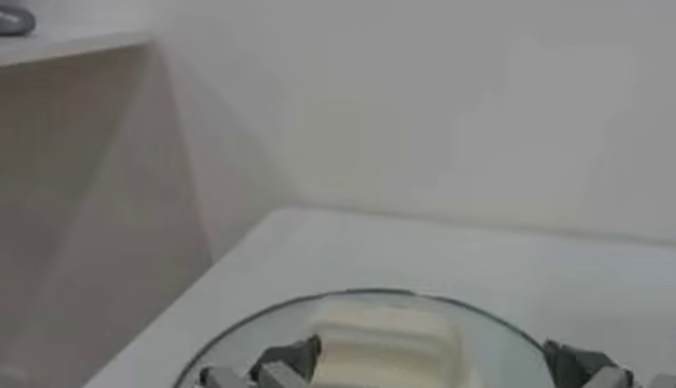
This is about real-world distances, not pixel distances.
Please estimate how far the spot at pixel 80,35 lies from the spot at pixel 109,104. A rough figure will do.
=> about 6 in
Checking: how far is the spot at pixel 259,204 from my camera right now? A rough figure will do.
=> about 30 in
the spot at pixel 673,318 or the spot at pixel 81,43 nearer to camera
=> the spot at pixel 673,318
